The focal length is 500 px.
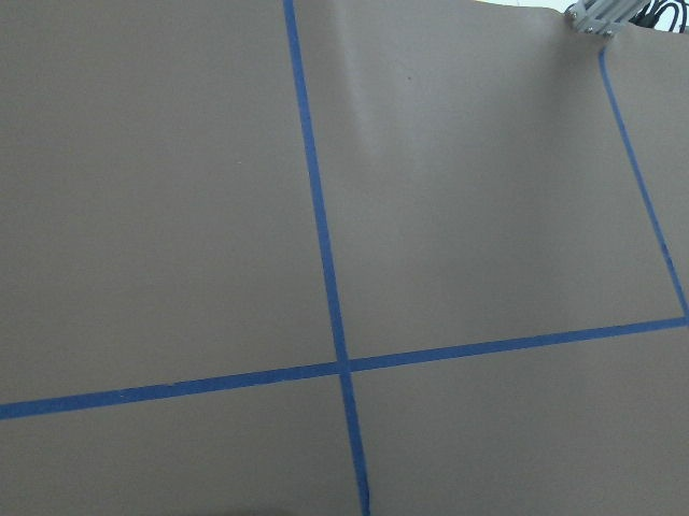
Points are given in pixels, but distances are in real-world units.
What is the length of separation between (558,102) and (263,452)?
49.3 centimetres

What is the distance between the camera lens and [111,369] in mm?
357

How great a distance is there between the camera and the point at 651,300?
53.2 centimetres

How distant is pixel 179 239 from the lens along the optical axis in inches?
15.68

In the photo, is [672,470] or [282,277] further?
[672,470]

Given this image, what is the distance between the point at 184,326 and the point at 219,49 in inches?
10.11

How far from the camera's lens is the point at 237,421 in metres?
0.372

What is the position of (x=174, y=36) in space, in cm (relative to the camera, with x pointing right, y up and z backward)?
(-15.3, 20.3, -45.0)

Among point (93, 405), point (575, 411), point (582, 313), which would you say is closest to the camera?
point (93, 405)

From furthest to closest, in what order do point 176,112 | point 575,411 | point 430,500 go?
point 575,411 → point 176,112 → point 430,500

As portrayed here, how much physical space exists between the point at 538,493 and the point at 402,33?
18.43 inches

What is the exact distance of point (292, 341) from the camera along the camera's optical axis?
1.319 ft

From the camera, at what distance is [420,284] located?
1.486 ft

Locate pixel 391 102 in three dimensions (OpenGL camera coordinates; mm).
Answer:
(46, 160, -504)

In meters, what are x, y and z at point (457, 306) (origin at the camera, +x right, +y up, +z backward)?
(0.102, -0.042, -0.458)

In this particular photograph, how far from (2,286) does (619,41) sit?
2.409 feet

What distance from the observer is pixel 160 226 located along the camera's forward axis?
39.7 centimetres

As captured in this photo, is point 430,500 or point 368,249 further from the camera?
point 368,249

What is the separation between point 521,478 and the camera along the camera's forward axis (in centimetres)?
42.7

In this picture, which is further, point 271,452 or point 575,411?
point 575,411

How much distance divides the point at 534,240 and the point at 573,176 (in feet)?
0.335

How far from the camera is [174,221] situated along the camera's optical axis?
0.401 meters

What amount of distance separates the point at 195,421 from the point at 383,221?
0.760 ft
